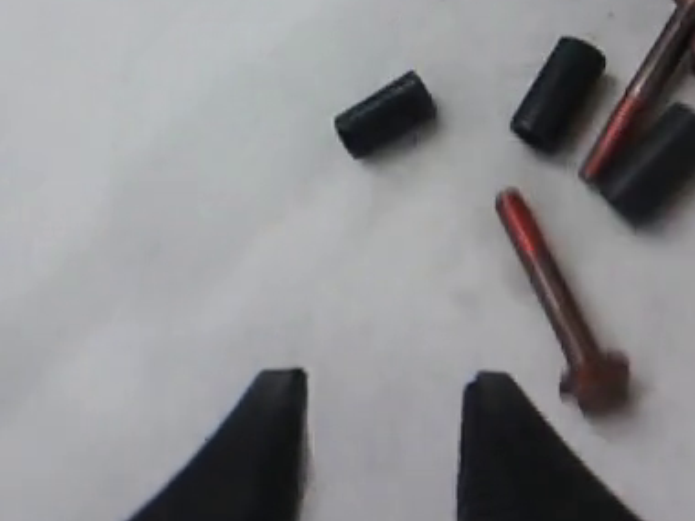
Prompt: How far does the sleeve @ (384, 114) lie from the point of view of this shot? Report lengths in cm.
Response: 31 centimeters

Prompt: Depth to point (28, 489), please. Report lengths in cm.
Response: 35 centimeters

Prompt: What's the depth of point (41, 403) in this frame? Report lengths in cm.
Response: 37 centimeters

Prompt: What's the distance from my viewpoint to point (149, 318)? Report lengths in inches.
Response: 14 inches

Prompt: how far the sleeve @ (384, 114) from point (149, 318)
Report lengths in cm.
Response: 12 centimeters

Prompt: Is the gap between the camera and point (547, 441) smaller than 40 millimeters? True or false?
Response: False

